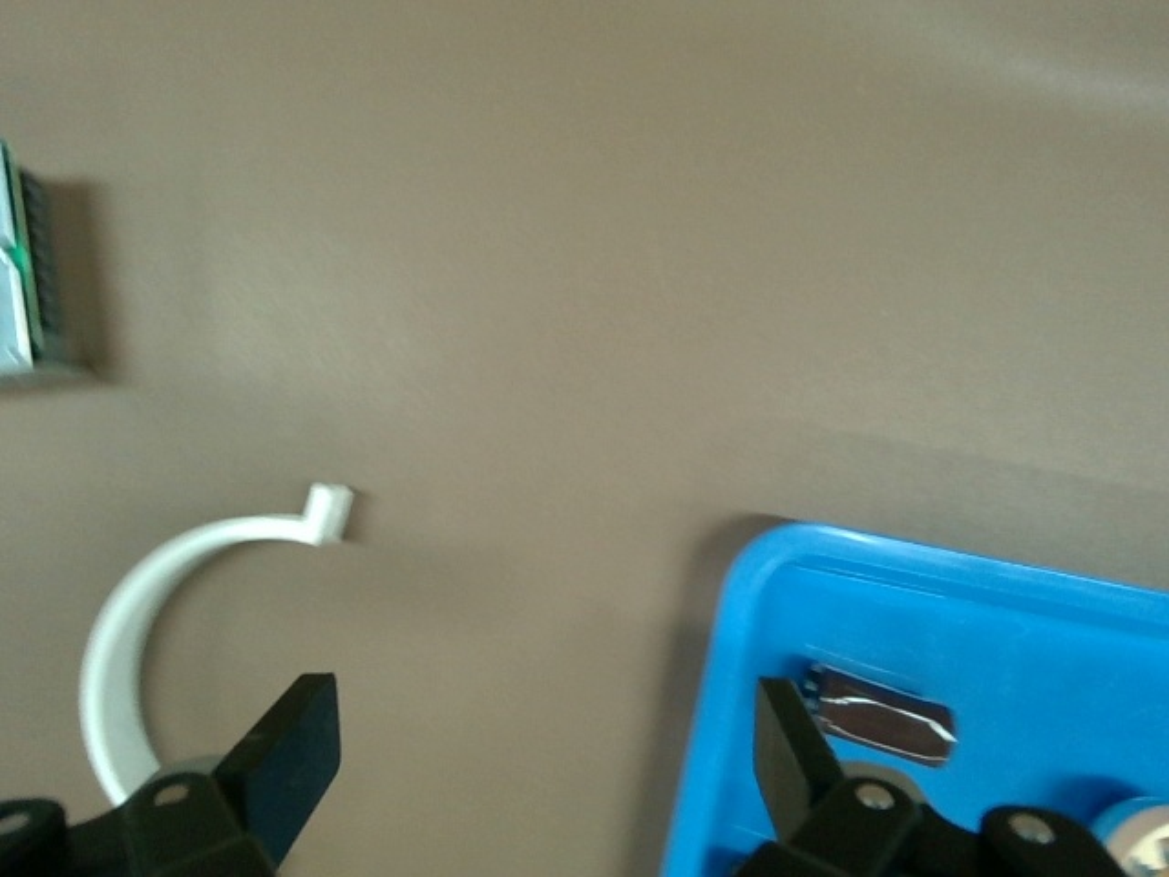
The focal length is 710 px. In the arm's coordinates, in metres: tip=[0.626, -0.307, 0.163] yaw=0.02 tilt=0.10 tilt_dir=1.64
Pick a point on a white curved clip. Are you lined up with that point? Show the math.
White curved clip: pixel (123, 759)
Where the gripper would land: (571, 582)
Offset right in the picture ≈ -0.205 m
Offset up in the picture ≈ -0.074 m
Picture right, in the arm's axes = (cos(yaw), sin(yaw)) = (cos(0.02), sin(0.02)) = (1.000, 0.020)
Picture up, in the arm's axes = (-sin(yaw), cos(yaw)) = (-0.020, 1.000)
Move = offset right · picture right + offset up · picture up = -0.205 · (1.000, 0.020) + (-0.074) · (-0.020, 1.000) = (-0.204, -0.078) m
New position = tip + move = (0.626, -0.307) + (-0.204, -0.078) = (0.422, -0.385) m
Length of the move = √((-0.204)² + (-0.078)²) = 0.218 m
Lined up (within 0.02 m)? 0.218 ≥ 0.02, so no
